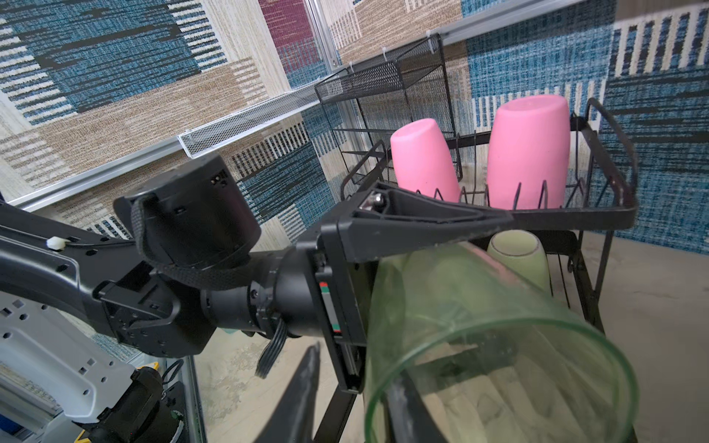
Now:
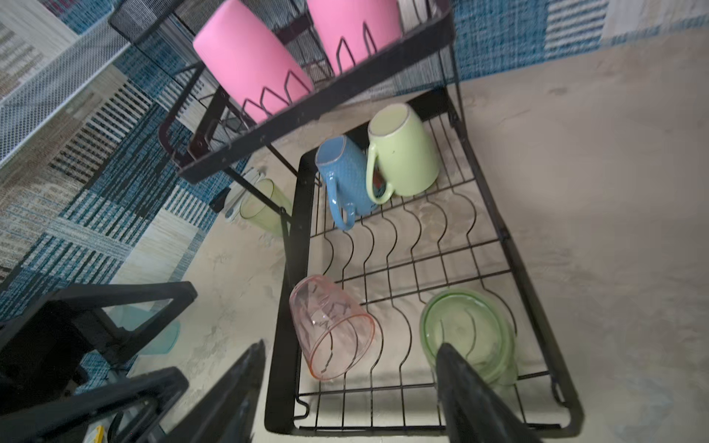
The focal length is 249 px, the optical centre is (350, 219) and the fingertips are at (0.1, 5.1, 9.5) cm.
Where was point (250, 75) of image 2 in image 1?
[423, 174]
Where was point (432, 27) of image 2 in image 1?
[614, 212]
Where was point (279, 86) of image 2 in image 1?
[444, 191]
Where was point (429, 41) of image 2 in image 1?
[606, 220]
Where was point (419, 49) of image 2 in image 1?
[594, 222]
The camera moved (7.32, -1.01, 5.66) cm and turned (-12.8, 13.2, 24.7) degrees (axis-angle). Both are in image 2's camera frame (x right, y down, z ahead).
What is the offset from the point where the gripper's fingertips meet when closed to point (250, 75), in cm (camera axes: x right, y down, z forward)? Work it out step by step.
Match in image 1: (423, 174)
Lens distortion: small
With the camera's turn undone = (423, 174) rotated by (12.8, -13.2, -24.7) degrees = (330, 101)
Shift in x = 330 - 250 = 80 px
Pixels from centre = 330 - 350 = -20 px
Depth = (focal length · move right - pixels from centre · move ahead) / shift = (249 · 7.32 - (-20) · 5.66) / 80 = (1822.68 - (-113.2)) / 80 = 1935.88 / 80 = 24.2 cm
Right of the camera ≈ -9.7 cm
Down from the camera ≈ -13.1 cm
From the fingertips = (right, down, depth) - fingertips = (-9.7, -13.1, 24.2) - (0.1, 5.1, 9.5) = (-9.8, -18.2, 14.7) cm
Between the fingers? no
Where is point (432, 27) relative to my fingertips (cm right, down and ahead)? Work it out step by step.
Match in image 1: (614, 212)
Lens distortion: small
With the camera's turn undone = (614, 212) rotated by (12.8, -13.2, -24.7) degrees = (496, 75)
Shift in x = 496 - 432 = 64 px
Pixels from centre = 496 - 350 = 146 px
Depth = (focal length · move right - pixels from centre · move ahead) / shift = (249 · 7.32 - 146 · 5.66) / 64 = (1822.68 - 826.36) / 64 = 996.32 / 64 = 15.6 cm
Right of the camera ≈ 5.1 cm
Down from the camera ≈ -11.3 cm
From the fingertips = (right, down, depth) - fingertips = (5.1, -11.3, 15.6) - (0.1, 5.1, 9.5) = (5.0, -16.4, 6.1) cm
Between the fingers? no
